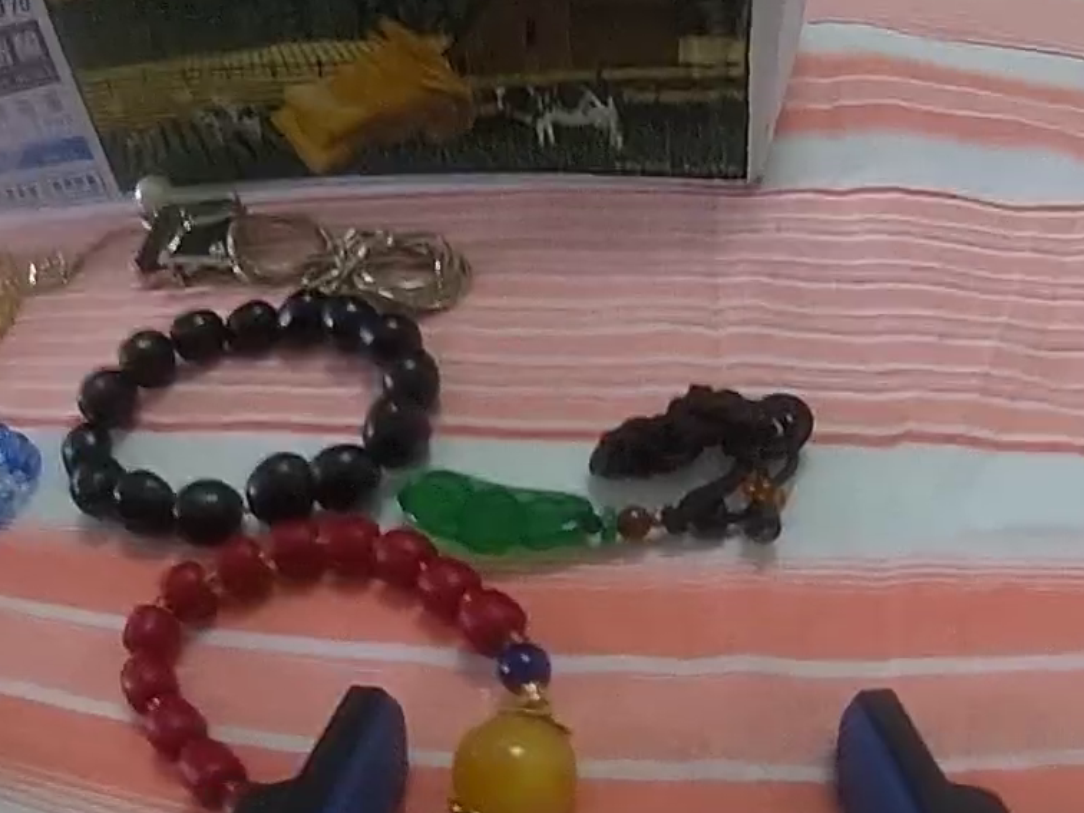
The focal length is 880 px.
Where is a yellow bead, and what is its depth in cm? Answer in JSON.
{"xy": [511, 767], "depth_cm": 10.9}
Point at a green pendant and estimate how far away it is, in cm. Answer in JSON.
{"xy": [472, 515], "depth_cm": 14.4}
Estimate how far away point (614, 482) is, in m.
0.152
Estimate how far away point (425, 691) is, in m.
0.128
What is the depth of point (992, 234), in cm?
19.8
